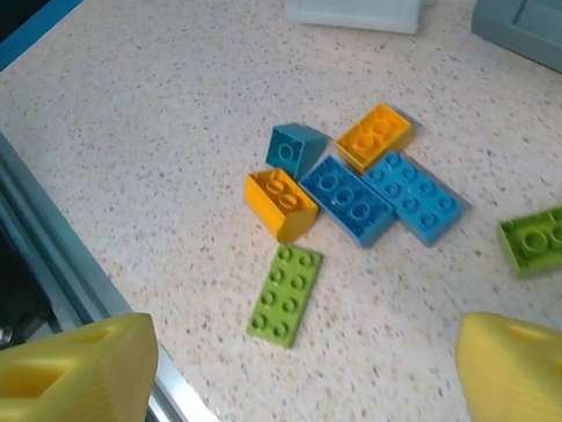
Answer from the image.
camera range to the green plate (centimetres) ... 30.3
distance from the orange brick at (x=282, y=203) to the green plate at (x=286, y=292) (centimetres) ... 6.0
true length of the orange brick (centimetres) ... 5.7
